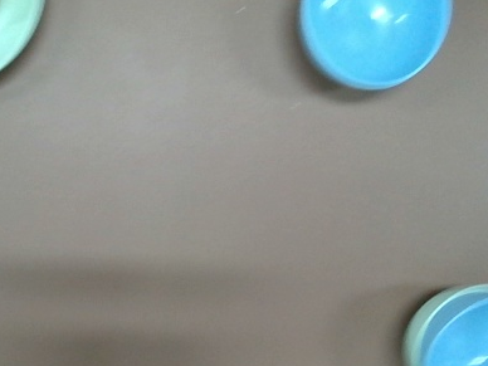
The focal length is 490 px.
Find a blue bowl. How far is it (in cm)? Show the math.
Position in the image: (374, 16)
Edge pixels: (299, 14), (450, 14)
Apparent span = 450 − 299 = 151 px
Real span ≈ 13.6 cm
Distance from the camera = focal length × real span / apparent span = 490 × 13.6 / 151 = 44.1 cm
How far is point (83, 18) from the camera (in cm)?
45.0
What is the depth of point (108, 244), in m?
0.482
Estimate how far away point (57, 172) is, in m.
0.467
